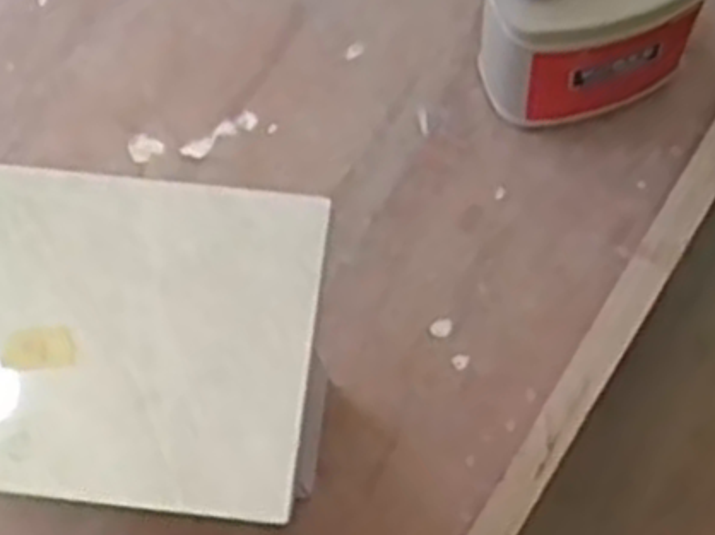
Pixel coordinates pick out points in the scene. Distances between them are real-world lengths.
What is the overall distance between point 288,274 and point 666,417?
0.75 meters

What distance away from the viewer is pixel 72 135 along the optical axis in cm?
110.4

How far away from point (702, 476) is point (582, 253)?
1.405 ft

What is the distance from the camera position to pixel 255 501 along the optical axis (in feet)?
2.23

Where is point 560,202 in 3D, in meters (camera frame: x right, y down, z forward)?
(0.177, -0.057, 1.042)

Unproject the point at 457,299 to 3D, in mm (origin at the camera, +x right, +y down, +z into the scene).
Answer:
(87, 28, 1041)

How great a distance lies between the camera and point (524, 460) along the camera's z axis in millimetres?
962

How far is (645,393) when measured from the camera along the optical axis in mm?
1336

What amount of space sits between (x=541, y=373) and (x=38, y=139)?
1.649 ft

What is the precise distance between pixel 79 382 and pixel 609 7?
49.4cm

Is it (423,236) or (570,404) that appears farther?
(423,236)

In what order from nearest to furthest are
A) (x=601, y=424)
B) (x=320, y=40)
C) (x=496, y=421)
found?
(x=496, y=421)
(x=320, y=40)
(x=601, y=424)

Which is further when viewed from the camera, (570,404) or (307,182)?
(307,182)

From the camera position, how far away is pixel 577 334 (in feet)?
3.32

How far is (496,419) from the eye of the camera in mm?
1014

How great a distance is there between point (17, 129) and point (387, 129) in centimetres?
34.0

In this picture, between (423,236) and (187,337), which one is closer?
(187,337)

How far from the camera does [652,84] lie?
1036 mm

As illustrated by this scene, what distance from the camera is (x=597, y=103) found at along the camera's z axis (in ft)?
3.34

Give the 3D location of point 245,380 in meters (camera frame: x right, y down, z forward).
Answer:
(-0.065, 0.065, 0.689)

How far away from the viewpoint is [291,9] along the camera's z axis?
1.14 metres

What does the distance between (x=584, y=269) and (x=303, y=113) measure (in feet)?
0.96

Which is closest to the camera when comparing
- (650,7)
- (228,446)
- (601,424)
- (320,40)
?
(228,446)
